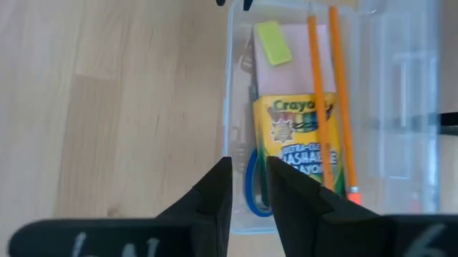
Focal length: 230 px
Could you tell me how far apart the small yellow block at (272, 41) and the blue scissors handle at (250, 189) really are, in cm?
Best guess: 14.9 centimeters.
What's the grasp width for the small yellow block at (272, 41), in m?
It measures about 0.023 meters.
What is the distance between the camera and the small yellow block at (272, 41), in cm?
It's roughly 23.3 centimeters from the lens.
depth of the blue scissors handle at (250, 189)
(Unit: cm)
That's 22.6 centimeters.
